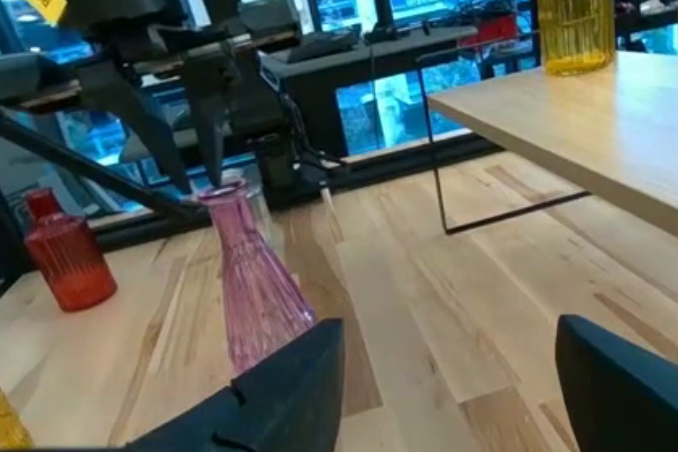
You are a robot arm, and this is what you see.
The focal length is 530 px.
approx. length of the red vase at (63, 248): 128 millimetres.
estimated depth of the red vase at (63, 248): 530 millimetres.
